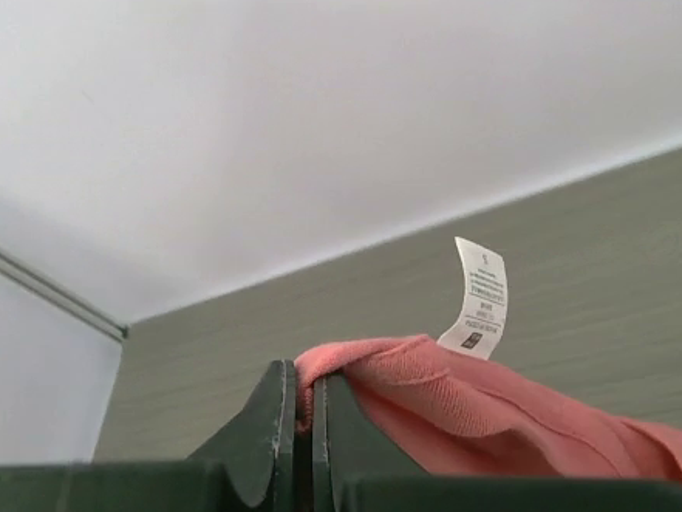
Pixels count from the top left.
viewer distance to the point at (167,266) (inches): 38.6
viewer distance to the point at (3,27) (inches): 25.6
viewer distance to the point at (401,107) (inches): 27.6
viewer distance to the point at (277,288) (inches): 36.7
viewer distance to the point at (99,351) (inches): 43.4
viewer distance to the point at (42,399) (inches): 38.5
